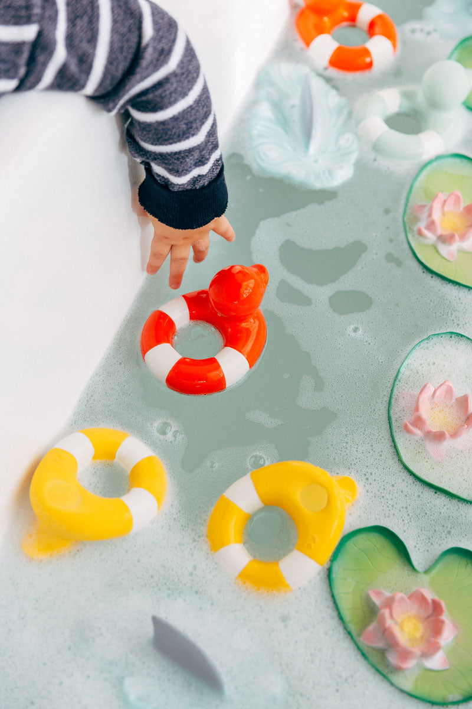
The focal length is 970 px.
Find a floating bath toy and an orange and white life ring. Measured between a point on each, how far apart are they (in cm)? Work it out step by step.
Floating bath toy: pixel (305, 511), depth ≈ 62.5 cm
Orange and white life ring: pixel (223, 316), depth ≈ 68.4 cm
Gap in the image plane ≈ 13.8 cm
Depth gap = 68.4 − 62.5 = 5.9 cm
Distance = √(gap in the image plane² + depth gap²) = √(13.8² + 5.9²) = 15.0 cm
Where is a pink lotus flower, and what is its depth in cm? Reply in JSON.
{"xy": [410, 628], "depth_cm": 60.6}
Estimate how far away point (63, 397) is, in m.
0.67
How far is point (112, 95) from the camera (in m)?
0.58
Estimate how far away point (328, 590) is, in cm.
62.8
